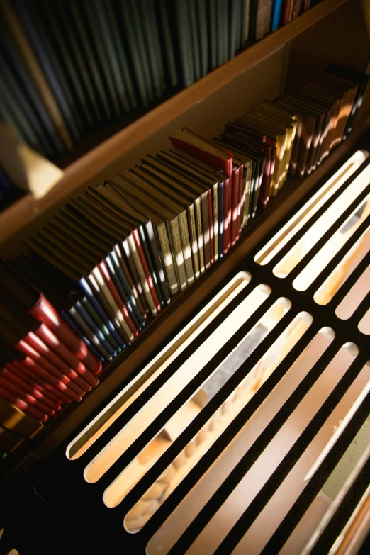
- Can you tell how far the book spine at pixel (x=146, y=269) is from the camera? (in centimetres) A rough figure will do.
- ~96 centimeters.
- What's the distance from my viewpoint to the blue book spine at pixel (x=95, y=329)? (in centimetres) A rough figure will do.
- ~91 centimeters.
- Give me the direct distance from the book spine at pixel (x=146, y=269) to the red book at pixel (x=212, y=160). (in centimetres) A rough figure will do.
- ~30 centimeters.
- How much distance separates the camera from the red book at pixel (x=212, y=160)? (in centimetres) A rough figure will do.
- ~99 centimeters.
